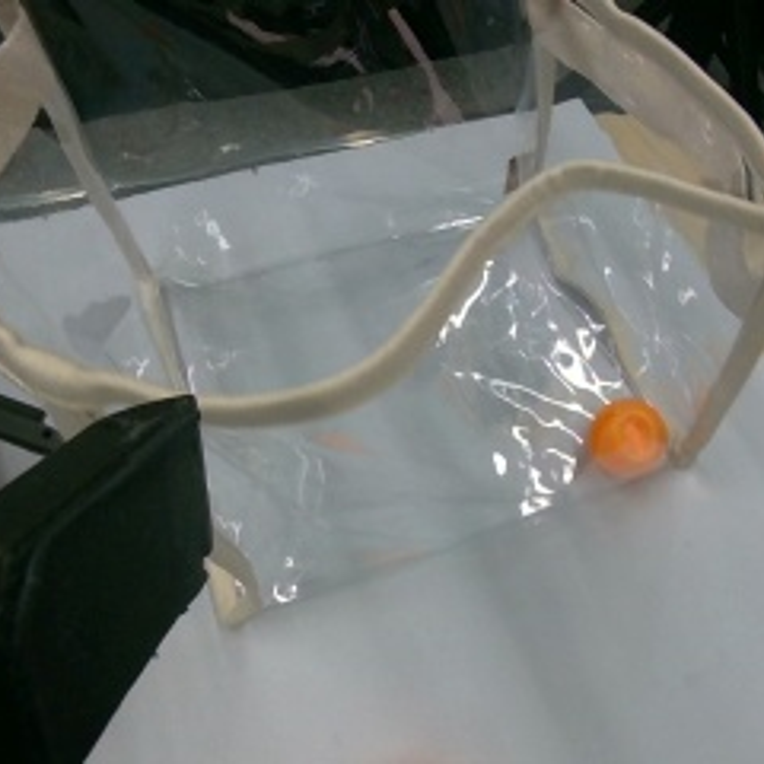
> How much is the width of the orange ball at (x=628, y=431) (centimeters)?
It measures about 3.9 cm.
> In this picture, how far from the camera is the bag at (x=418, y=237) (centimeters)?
The camera is 43.4 cm from the bag at (x=418, y=237).
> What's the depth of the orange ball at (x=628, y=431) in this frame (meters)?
0.349 m from the camera.
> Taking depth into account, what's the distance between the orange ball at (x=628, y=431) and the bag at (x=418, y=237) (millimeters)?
My estimate is 182 mm.
